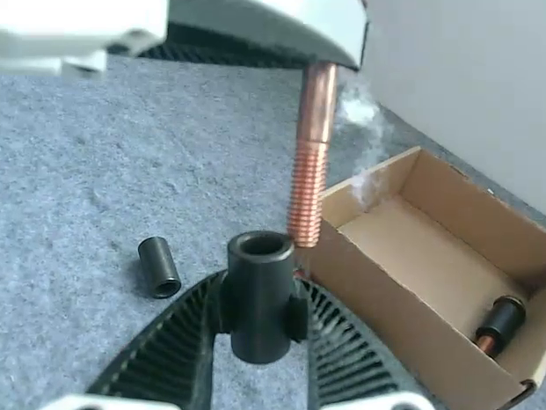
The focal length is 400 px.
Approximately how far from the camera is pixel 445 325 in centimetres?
20.2

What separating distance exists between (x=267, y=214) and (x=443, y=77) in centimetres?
28.9

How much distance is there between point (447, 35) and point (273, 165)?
0.842 feet

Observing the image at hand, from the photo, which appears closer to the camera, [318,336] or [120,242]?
[318,336]

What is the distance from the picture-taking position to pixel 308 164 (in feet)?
0.36

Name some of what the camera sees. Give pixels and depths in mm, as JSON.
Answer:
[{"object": "sleeve", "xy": [259, 299], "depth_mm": 107}]

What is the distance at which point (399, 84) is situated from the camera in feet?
1.63

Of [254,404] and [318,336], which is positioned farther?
[254,404]

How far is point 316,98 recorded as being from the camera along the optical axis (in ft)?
0.33

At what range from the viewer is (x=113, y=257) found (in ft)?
0.81

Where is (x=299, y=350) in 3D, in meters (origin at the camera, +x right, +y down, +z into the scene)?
(0.015, 0.083, 0.227)

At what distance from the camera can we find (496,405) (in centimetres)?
19.5

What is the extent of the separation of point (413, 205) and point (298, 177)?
10.82 inches

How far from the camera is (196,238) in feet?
0.89

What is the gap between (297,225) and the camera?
0.11 m

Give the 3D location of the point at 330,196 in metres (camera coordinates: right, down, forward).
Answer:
(0.038, -0.006, 0.261)

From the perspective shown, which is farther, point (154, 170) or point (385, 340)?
point (154, 170)

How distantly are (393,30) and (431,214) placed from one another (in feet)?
0.85
